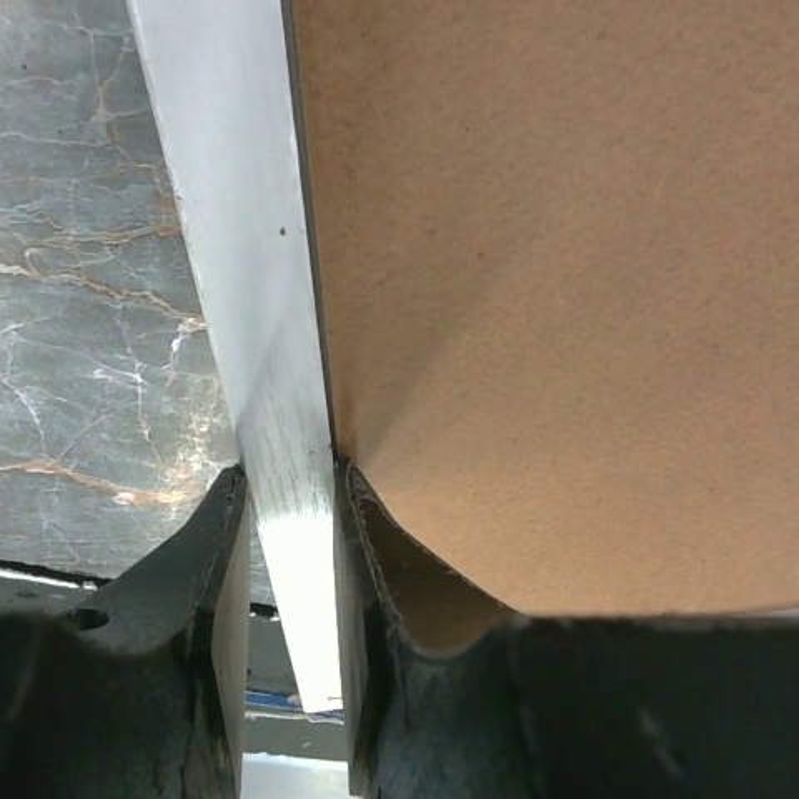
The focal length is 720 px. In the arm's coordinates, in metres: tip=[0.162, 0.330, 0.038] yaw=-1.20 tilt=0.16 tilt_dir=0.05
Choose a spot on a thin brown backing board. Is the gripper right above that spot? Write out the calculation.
Thin brown backing board: at (661, 200)
Where the gripper would land: (294, 474)
Error right in the image ≈ 0.068 m
Error up in the image ≈ 0.052 m
Image right, in the arm's axes = (cos(yaw), sin(yaw)) = (cos(-1.20), sin(-1.20)) = (0.362, -0.932)
Image up, in the arm's axes = (-sin(yaw), cos(yaw)) = (0.932, 0.362)
Move = error right * image right + error up * image up = 0.068 * (0.362, -0.932) + 0.052 * (0.932, 0.362) = (0.073, -0.045) m
Target = tip + move = (0.162, 0.330) + (0.073, -0.045) = (0.235, 0.285) m
Distance to move = sqrt(0.073^2 + (-0.045)^2) = 0.086 m
Lined up (within 0.02 m)? 0.086 >= 0.02, so no
